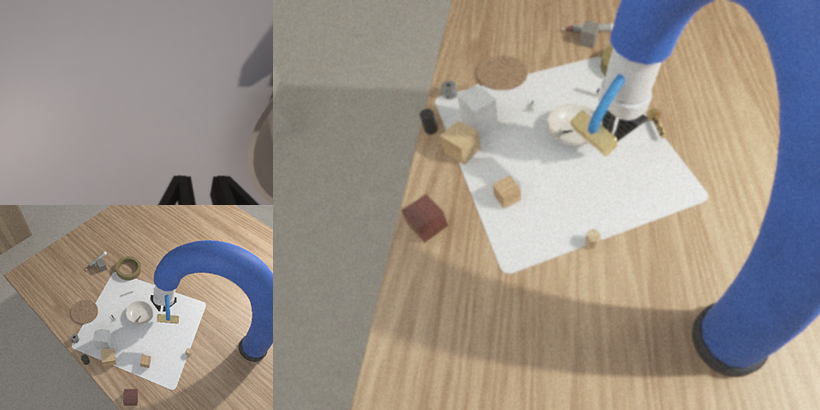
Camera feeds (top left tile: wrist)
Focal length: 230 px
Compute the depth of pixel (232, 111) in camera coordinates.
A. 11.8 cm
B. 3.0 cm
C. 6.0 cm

A.

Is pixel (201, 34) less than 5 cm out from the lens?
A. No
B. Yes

A.

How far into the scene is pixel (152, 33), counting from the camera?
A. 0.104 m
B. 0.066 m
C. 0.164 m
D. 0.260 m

A.

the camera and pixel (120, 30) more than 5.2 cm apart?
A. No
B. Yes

B.

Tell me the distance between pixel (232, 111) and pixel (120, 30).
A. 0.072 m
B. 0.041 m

A.

